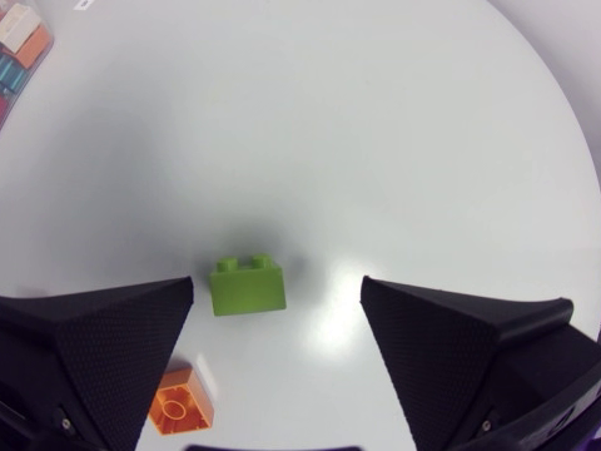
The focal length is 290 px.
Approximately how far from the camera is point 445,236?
0.564 feet

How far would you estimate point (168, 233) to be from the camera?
0.460 feet

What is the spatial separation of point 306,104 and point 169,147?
0.08 metres

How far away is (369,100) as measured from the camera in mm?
166

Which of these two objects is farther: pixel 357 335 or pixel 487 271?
pixel 487 271

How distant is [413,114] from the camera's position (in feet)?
0.56

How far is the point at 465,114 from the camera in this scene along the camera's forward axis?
0.18 meters

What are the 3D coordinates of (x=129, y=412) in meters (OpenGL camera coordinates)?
(-0.044, -0.052, -0.054)

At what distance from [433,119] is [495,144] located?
0.223 feet

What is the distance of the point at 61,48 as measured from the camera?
4.96 inches

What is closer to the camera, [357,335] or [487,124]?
[357,335]

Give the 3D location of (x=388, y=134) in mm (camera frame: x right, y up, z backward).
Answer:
(56, 56, -167)

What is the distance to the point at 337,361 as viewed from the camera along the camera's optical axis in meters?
0.15

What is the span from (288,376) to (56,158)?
19.6 cm

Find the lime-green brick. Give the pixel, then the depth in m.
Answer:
[248,285], 0.117 m

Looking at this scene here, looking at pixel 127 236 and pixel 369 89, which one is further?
pixel 369 89

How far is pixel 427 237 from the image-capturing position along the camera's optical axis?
6.65 inches

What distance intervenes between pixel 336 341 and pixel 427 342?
9.9cm
